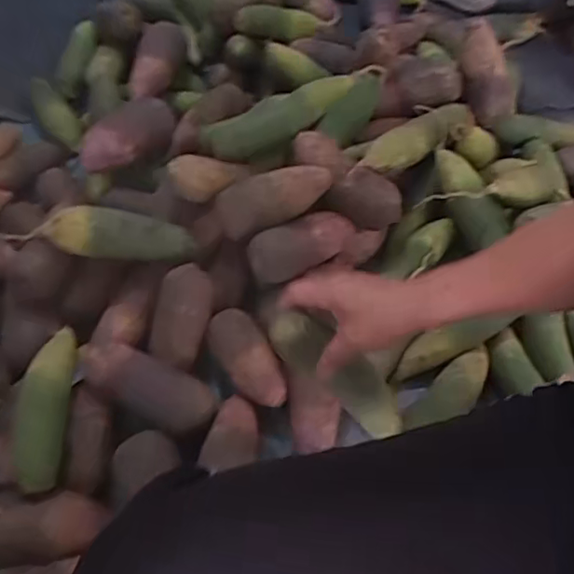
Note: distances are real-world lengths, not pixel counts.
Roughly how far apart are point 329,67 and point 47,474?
2.470 ft

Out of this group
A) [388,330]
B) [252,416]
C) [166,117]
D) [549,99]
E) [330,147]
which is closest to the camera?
[388,330]

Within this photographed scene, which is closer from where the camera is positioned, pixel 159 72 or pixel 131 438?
pixel 131 438

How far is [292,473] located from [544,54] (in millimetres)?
1046

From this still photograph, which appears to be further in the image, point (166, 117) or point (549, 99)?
point (549, 99)

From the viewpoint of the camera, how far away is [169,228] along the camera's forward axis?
0.76 meters

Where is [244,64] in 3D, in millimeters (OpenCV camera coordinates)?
(-72, -379, 992)

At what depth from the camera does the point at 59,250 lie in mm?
743

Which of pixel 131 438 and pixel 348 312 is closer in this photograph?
pixel 348 312

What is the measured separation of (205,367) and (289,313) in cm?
27.1

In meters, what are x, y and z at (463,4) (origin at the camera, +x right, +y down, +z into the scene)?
(0.390, -0.624, 1.284)

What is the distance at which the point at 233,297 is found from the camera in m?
0.84

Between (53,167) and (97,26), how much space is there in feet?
1.04

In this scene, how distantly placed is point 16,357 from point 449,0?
1.15m

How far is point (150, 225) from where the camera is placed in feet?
2.46

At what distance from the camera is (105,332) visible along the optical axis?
2.414ft

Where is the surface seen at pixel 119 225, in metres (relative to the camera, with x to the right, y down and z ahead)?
(-0.211, -0.077, 0.735)

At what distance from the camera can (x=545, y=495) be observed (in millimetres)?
323

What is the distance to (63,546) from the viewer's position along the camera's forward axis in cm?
61.8

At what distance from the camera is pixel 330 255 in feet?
2.61

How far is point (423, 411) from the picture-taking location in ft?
2.40

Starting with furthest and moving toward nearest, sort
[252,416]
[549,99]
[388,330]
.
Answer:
[549,99] → [252,416] → [388,330]

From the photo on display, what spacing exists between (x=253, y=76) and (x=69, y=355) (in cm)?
57.8
